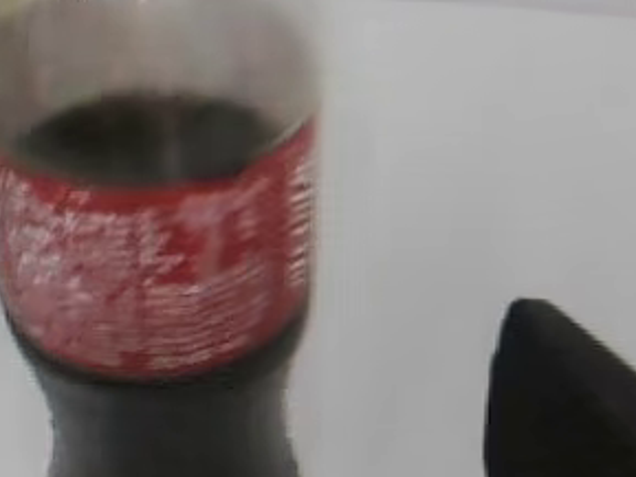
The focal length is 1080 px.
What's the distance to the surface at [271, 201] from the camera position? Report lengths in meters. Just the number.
0.173
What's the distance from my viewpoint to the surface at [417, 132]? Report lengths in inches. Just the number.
15.9
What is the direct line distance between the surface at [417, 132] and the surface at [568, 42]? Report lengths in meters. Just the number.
0.089
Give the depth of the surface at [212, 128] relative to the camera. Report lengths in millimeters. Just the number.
160
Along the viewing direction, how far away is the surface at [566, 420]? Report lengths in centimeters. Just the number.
10.1
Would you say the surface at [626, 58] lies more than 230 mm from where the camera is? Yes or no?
Yes
